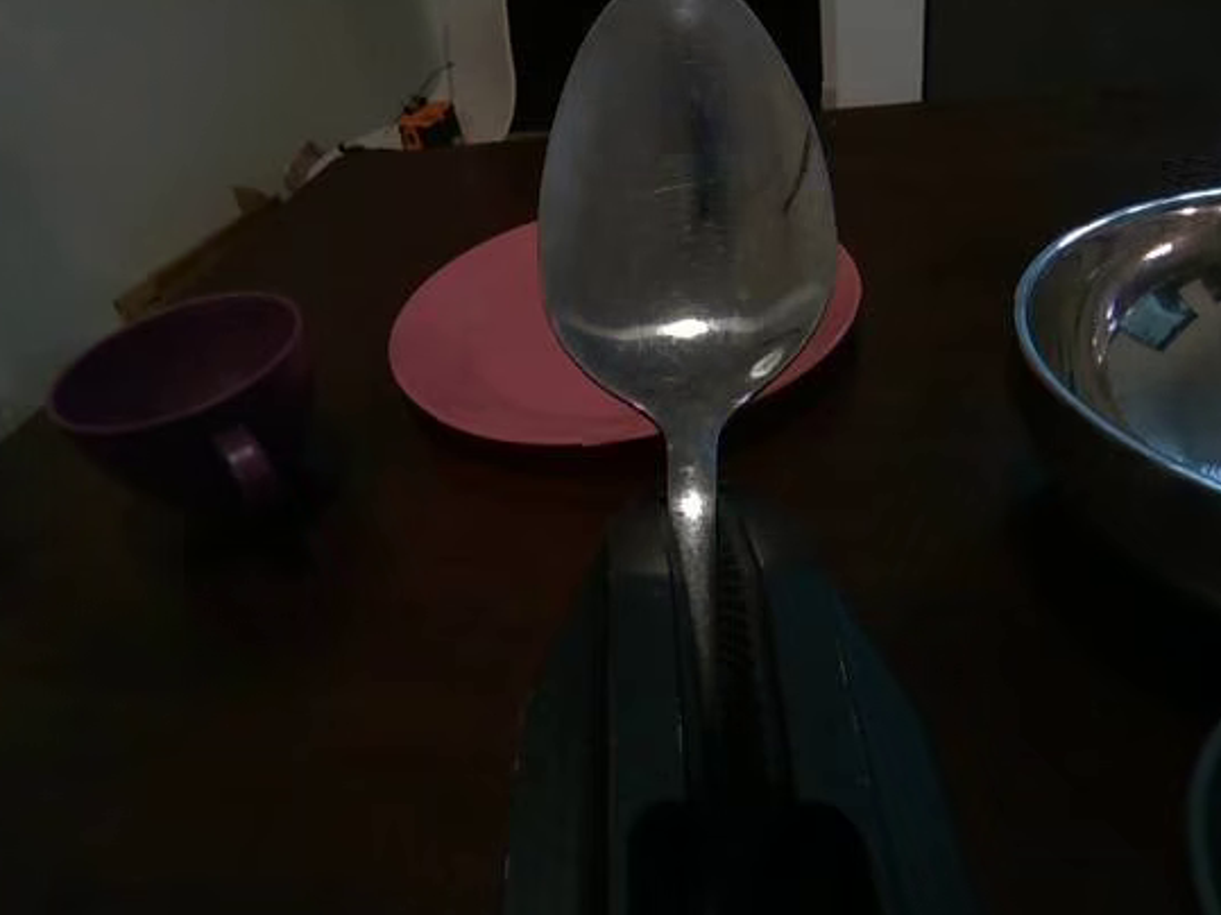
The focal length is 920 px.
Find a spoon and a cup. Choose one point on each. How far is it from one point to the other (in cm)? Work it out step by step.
Spoon: at (689, 243), depth ≈ 13.2 cm
Cup: at (171, 431), depth ≈ 29.8 cm
Gap across the image ≈ 15.5 cm
Depth gap = 29.8 − 13.2 = 16.6 cm
Distance = √(gap across the image² + depth gap²) = √(15.5² + 16.6²) = 22.7 cm
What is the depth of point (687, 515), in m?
0.10
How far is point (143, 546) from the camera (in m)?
0.35
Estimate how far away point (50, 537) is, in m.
0.37
